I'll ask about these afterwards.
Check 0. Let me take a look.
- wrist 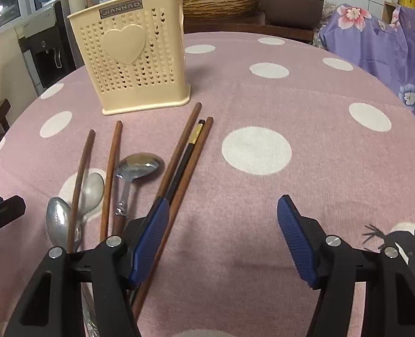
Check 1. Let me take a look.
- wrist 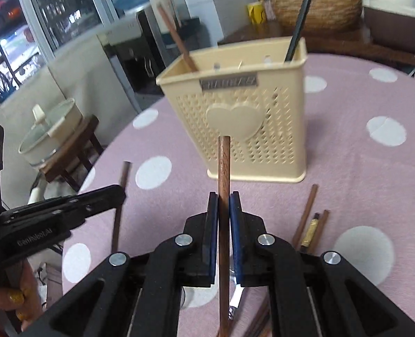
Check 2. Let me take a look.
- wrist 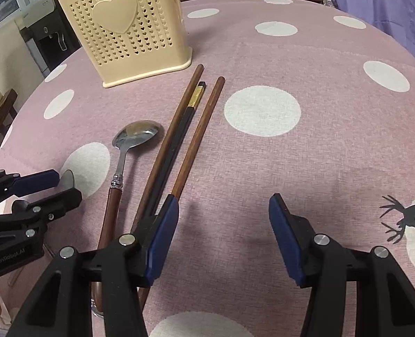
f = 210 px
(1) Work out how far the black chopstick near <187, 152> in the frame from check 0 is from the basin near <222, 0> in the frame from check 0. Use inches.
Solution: 27.8
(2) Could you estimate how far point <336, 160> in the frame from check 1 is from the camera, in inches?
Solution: 9.6
